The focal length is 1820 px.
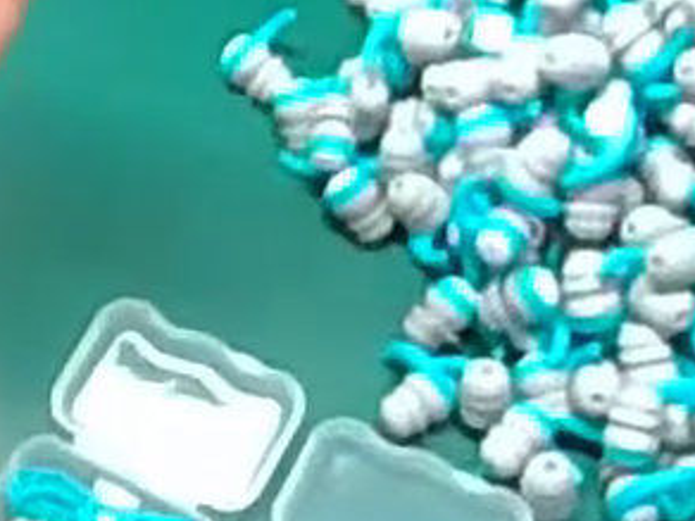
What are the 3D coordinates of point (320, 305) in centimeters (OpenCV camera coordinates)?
(-0.9, 1.5, 61.2)

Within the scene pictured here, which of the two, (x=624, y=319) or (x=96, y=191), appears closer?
(x=624, y=319)

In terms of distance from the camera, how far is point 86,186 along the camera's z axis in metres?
0.626

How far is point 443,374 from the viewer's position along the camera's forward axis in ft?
1.474

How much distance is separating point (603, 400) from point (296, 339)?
187 millimetres

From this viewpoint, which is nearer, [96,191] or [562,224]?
[562,224]

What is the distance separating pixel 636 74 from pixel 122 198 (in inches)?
8.98

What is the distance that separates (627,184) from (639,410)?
2.20 inches

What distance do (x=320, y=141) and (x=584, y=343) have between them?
0.276ft

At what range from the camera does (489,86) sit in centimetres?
46.4

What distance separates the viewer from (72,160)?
0.625 meters

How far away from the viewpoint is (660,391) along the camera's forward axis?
17.39 inches

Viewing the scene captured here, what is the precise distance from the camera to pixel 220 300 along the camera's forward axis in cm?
62.2

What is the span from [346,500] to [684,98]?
0.122 metres

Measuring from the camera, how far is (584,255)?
1.484ft

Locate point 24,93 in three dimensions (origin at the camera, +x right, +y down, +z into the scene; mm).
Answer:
(-110, -58, 620)

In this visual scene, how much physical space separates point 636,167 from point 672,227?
20mm

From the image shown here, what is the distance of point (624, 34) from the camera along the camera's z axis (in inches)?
17.93

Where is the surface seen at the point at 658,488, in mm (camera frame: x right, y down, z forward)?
(72, 54, 441)

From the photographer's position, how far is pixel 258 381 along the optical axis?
1.451 ft
